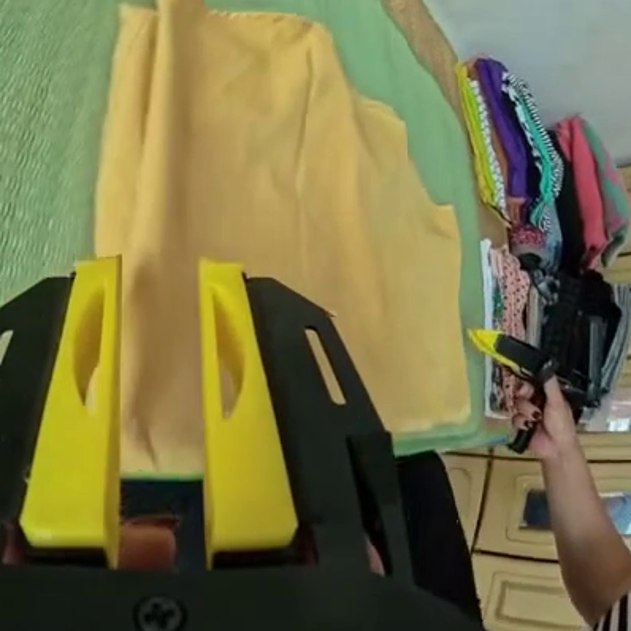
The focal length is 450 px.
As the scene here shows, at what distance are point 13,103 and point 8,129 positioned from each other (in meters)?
0.01

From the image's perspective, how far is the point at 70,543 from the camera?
0.06 m

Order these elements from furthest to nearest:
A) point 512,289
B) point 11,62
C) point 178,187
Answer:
point 512,289, point 178,187, point 11,62

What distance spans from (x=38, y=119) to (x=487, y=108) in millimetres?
934

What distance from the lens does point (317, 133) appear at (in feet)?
1.06

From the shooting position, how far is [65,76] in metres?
0.17

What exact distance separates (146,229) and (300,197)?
140 millimetres

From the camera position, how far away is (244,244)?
253 mm

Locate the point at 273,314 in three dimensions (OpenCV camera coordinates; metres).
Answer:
(-0.010, 0.000, 0.105)

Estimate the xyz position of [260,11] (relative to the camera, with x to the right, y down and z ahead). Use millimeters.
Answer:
(-28, -240, 307)

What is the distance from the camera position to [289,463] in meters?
0.08

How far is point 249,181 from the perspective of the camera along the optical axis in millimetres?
259

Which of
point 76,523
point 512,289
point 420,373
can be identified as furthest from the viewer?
point 512,289

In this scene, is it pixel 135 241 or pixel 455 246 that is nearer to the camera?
pixel 135 241

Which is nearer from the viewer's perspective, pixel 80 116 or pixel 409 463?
pixel 80 116

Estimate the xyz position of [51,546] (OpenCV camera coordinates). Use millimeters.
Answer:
(-37, 37, 55)

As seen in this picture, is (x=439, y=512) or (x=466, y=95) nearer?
(x=439, y=512)

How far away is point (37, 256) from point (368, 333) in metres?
0.27

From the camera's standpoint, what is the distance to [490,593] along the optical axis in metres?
1.28

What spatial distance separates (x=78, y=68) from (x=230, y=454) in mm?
197

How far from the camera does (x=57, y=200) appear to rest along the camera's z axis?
0.531 feet

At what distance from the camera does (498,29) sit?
0.83m

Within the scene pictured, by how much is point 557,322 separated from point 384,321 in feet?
2.57
